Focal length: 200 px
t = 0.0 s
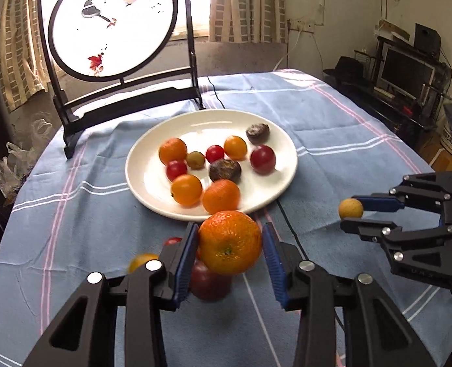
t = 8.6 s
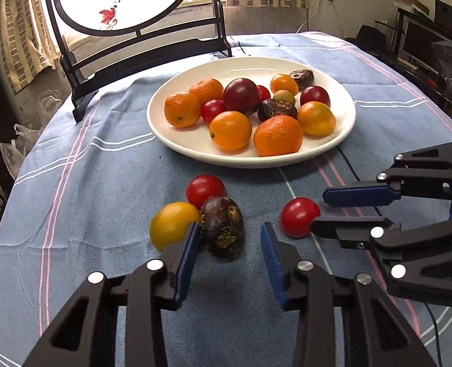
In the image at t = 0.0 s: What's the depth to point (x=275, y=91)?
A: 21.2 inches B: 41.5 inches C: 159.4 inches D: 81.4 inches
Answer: A: 21.2 inches
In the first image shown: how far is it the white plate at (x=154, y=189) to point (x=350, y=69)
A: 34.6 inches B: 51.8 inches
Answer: B: 51.8 inches
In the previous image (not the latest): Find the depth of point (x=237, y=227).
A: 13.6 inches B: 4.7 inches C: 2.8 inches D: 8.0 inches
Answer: B: 4.7 inches
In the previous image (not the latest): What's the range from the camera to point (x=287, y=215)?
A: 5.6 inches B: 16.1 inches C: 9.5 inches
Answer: C: 9.5 inches
